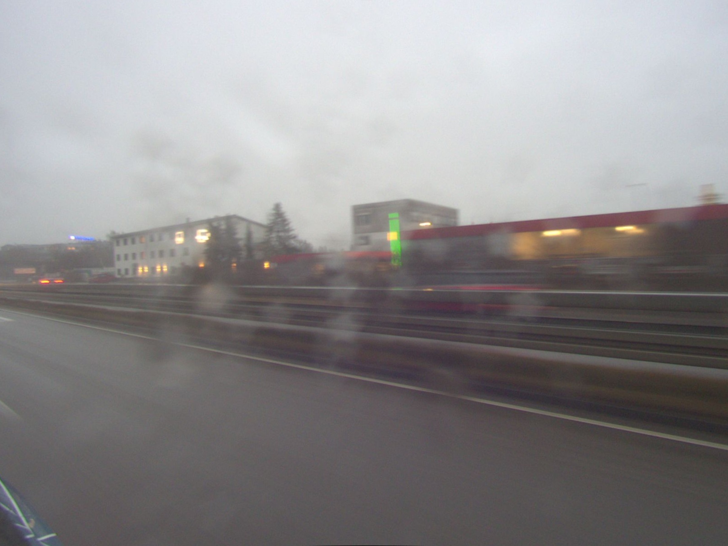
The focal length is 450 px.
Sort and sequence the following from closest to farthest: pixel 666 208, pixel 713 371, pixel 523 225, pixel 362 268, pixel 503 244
pixel 713 371
pixel 503 244
pixel 362 268
pixel 666 208
pixel 523 225

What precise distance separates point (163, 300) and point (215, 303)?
3.27m

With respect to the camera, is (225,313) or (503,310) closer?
(503,310)

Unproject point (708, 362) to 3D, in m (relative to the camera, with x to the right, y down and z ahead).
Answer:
(3.46, 0.87, 4.52)

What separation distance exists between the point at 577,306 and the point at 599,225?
114 ft

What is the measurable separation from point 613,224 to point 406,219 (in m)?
37.0

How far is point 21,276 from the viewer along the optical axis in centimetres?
7525

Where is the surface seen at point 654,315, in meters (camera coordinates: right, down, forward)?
(3.34, 0.48, 5.18)

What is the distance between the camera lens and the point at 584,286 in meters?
5.57

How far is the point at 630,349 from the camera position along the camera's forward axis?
16.6ft

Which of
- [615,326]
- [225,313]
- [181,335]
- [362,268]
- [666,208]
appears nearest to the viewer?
[615,326]

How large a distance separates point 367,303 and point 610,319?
157 inches

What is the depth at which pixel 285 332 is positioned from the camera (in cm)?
1033

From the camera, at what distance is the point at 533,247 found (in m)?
22.4

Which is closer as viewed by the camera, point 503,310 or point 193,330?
point 503,310

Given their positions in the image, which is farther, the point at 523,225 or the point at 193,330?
the point at 523,225

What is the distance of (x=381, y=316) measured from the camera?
7.80 meters

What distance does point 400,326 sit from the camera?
725cm

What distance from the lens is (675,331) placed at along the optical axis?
17.6 ft

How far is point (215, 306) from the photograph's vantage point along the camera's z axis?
432 inches

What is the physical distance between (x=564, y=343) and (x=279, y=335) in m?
6.35

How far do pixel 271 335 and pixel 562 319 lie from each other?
6.33 metres

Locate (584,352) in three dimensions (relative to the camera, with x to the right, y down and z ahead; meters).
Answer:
(2.59, 0.91, 5.30)
